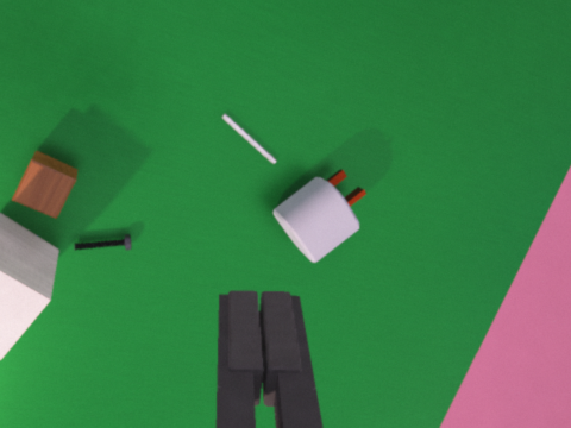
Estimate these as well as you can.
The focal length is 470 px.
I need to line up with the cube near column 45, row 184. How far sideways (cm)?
11.6 centimeters left
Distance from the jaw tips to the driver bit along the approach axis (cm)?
21.7 centimeters
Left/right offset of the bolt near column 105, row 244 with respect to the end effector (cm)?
9.1 centimeters left
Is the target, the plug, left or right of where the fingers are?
right
